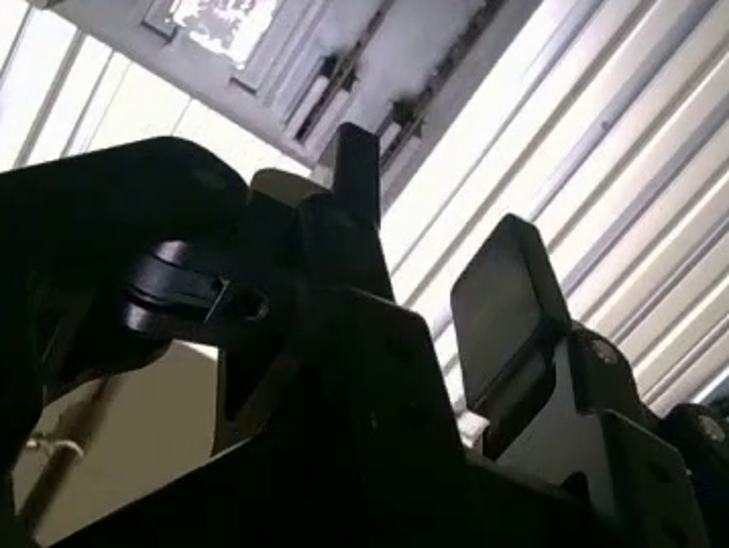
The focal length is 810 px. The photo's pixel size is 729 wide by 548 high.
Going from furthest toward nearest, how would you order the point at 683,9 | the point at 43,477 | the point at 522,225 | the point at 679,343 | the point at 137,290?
the point at 43,477 → the point at 679,343 → the point at 683,9 → the point at 522,225 → the point at 137,290

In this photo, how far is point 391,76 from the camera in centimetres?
34.5

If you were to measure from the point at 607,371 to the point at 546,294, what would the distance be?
0.059 ft

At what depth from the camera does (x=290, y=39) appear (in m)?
0.333

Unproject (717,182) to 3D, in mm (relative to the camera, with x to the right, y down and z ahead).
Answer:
(165, -43, 366)

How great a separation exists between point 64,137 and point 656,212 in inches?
11.10

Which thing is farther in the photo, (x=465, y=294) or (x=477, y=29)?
(x=477, y=29)

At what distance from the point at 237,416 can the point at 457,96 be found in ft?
0.885

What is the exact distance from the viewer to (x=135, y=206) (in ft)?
0.314

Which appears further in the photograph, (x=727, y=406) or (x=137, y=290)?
(x=727, y=406)

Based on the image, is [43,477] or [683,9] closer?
[683,9]

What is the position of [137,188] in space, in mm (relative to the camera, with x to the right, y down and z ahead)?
(-27, -10, 98)

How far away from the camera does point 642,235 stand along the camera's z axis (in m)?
0.382

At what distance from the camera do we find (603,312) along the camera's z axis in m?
0.405

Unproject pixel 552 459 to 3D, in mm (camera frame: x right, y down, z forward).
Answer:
(24, 24, 104)

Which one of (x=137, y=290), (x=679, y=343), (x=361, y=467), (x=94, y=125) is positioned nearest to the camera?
(x=361, y=467)

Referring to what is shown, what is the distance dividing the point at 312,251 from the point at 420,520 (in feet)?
0.150

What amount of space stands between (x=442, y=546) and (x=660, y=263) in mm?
351

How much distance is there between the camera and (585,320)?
1.338 feet

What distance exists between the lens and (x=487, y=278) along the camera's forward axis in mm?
144

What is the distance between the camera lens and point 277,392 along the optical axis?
0.101m

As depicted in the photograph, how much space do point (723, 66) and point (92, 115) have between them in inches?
11.21

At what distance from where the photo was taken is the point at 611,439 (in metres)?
0.093
